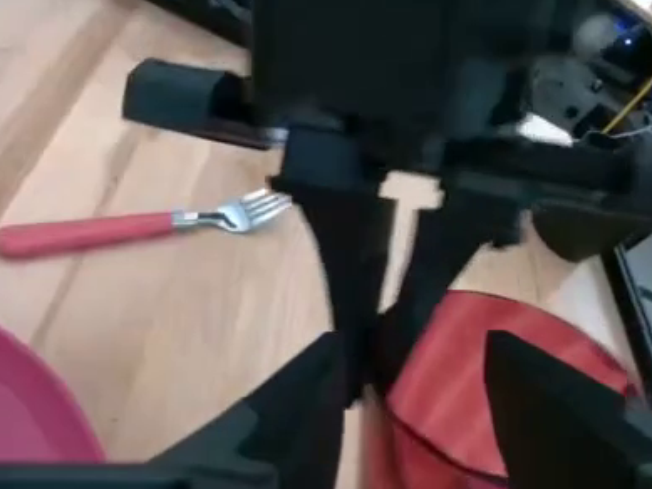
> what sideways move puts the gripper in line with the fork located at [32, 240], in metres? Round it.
0.18 m left
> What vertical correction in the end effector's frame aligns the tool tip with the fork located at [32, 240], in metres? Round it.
0.03 m down
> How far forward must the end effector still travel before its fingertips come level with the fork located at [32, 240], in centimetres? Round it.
18 cm
